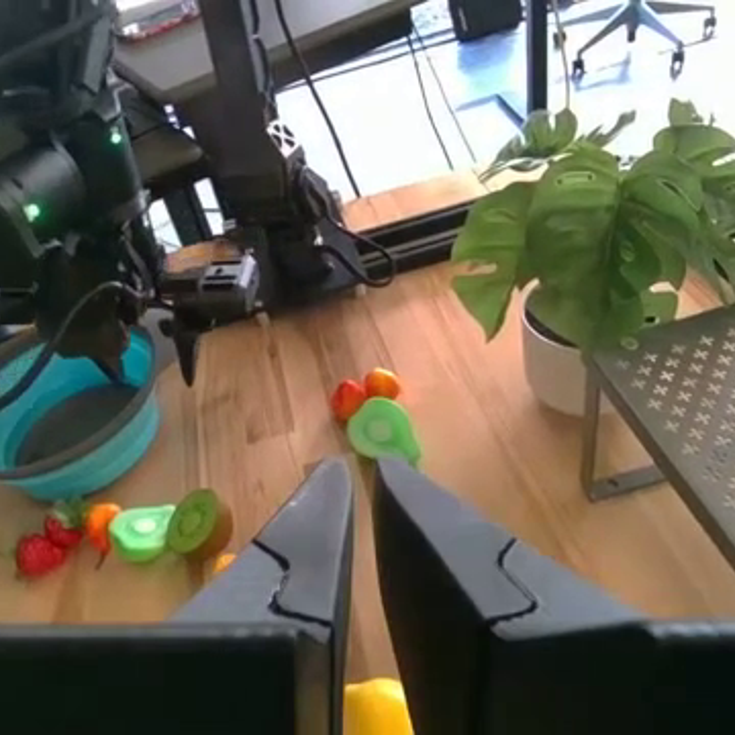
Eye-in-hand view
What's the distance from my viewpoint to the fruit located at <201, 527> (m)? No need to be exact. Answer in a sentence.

The fruit located at <201, 527> has a depth from the camera of 0.48m.

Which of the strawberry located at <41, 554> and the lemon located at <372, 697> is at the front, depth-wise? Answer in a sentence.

Weighing the strawberry located at <41, 554> against the lemon located at <372, 697> for camera distance, the nearer is the lemon.

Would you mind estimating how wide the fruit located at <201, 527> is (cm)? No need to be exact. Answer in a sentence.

A grasp on the fruit located at <201, 527> requires a jaw opening of about 5cm.

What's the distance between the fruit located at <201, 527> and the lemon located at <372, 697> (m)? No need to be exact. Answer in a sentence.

Measured point to point, the fruit located at <201, 527> and the lemon located at <372, 697> are 0.18m apart.

